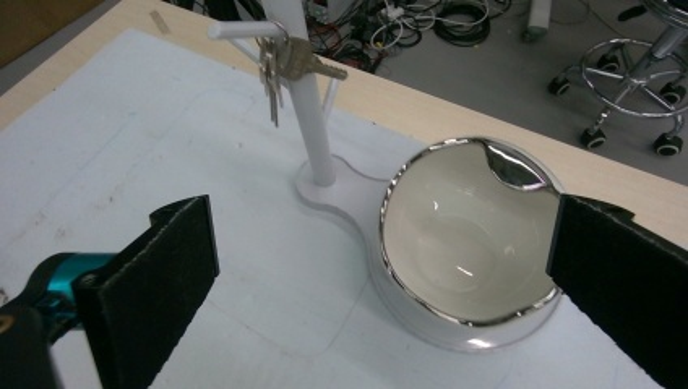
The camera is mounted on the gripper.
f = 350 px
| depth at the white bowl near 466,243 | 298 mm |
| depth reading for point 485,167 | 251 mm |
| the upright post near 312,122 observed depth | 263 mm |
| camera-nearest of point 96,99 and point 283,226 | point 283,226 |
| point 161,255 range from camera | 68 mm |
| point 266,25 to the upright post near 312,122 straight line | 94 mm |
